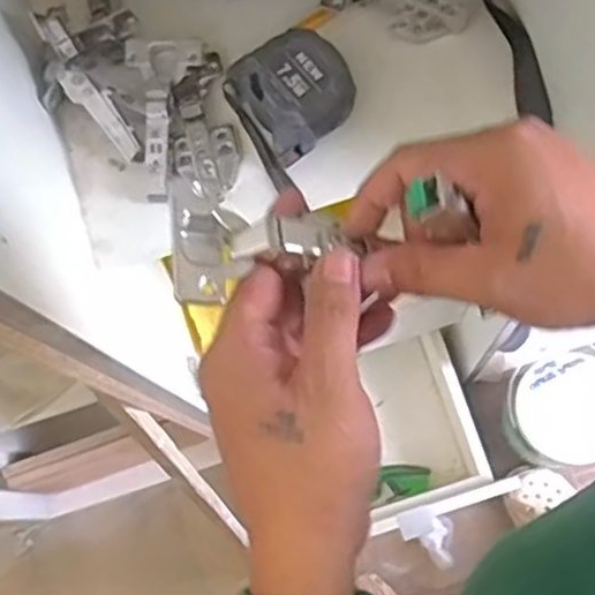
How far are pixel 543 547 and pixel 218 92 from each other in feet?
1.41

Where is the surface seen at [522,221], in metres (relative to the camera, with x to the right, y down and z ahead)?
(0.090, -0.030, 0.318)

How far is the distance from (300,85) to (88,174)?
18.1 cm

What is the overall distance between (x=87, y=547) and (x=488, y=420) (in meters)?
0.80

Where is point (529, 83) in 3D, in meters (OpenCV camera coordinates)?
(0.181, -0.166, 0.621)

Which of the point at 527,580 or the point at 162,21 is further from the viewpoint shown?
the point at 162,21

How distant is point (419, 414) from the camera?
1406mm

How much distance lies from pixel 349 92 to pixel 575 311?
32.6 centimetres

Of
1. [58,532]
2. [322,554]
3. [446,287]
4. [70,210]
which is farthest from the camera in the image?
[58,532]

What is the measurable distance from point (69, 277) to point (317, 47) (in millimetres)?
255

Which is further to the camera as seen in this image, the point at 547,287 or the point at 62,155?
the point at 62,155

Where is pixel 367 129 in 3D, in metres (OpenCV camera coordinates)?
(0.054, -0.130, 0.625)

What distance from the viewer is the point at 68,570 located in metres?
1.53

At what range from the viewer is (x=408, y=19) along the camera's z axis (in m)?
0.64

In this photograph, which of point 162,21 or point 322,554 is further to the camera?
point 162,21

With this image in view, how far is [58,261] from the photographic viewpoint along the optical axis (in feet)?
2.00

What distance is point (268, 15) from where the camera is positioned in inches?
25.66

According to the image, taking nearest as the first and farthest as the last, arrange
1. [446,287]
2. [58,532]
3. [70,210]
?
[446,287], [70,210], [58,532]

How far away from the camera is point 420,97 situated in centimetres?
62.5

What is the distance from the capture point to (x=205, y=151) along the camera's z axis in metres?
0.61

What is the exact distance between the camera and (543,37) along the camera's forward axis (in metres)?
0.59

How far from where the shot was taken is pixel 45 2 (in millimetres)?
687

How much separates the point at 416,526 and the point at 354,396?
3.122 feet
